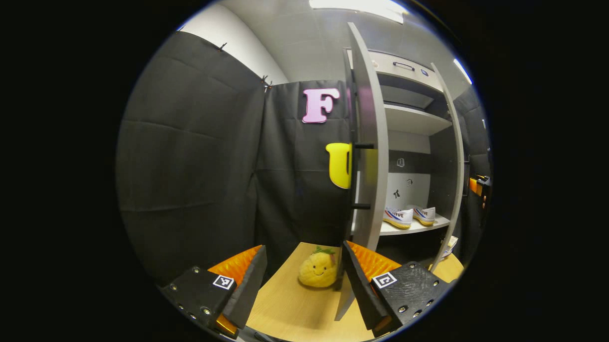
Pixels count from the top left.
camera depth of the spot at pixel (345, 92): 1126 millimeters
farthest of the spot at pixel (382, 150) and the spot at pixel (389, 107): the spot at pixel (389, 107)
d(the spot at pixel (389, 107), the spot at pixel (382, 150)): 387 millimeters
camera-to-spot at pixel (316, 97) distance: 1176 millimeters
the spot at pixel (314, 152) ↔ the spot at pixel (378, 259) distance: 1111 millimeters
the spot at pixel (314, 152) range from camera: 1182 millimeters
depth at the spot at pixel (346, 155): 1072 millimeters
